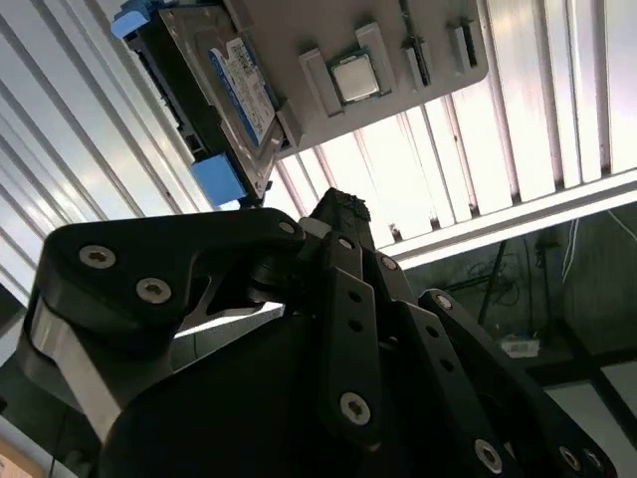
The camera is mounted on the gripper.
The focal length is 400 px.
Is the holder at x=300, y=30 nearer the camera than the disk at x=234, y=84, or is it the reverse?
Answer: Of the holder at x=300, y=30 and the disk at x=234, y=84, the camera is closer to the disk.
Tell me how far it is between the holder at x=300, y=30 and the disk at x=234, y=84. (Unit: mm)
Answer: The vector from the holder at x=300, y=30 to the disk at x=234, y=84 has a length of 105mm.
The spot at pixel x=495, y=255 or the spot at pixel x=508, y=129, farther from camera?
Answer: Of the spot at pixel x=495, y=255 and the spot at pixel x=508, y=129, the more remote from the camera is the spot at pixel x=495, y=255.
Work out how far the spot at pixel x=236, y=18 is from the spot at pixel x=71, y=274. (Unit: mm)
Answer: The straight-line distance between the spot at pixel x=236, y=18 and the spot at pixel x=71, y=274 is 260mm.
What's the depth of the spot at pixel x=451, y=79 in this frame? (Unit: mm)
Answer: Looking through the camera, the spot at pixel x=451, y=79 is about 319mm away.
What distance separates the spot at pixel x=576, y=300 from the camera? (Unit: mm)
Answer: From the look of it, the spot at pixel x=576, y=300 is 1489mm from the camera.
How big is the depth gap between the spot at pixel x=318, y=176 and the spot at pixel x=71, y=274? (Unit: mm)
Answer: Behind the spot at pixel x=71, y=274, at a greater camera distance, sits the spot at pixel x=318, y=176, by 312mm.
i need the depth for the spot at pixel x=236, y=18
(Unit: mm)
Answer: From the lens, the spot at pixel x=236, y=18 is about 273mm away.
